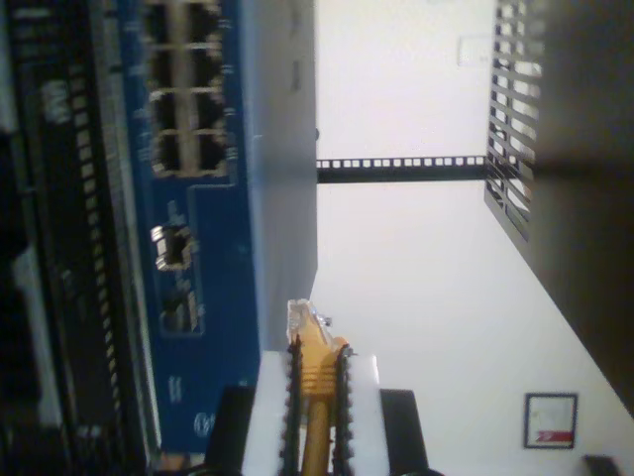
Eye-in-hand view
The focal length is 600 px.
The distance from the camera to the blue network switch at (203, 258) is 0.222 metres.
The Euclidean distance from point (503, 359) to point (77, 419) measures 2.810 metres.
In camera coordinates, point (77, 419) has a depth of 0.232 metres.
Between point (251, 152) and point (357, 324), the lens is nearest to point (251, 152).
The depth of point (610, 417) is 2.822 metres.
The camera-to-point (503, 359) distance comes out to 2.833 metres.
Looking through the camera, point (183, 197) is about 0.216 metres away.
